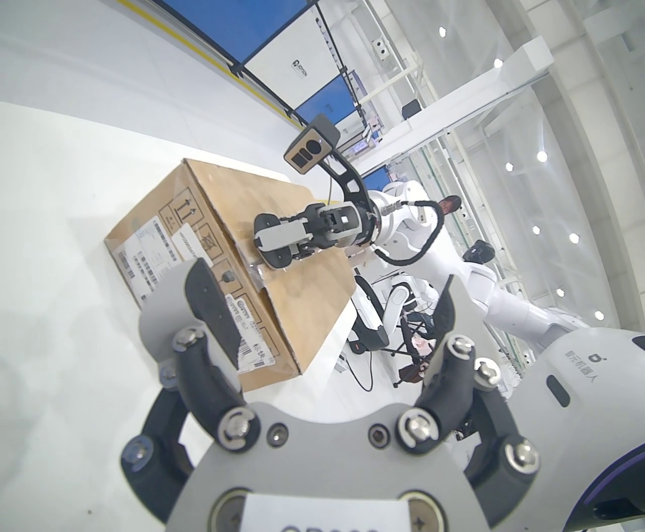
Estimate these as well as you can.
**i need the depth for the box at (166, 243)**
About 25 cm.

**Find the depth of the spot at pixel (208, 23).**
About 203 cm.

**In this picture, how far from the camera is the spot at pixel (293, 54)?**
About 286 cm.

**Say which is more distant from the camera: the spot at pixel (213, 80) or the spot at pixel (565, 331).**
The spot at pixel (213, 80).

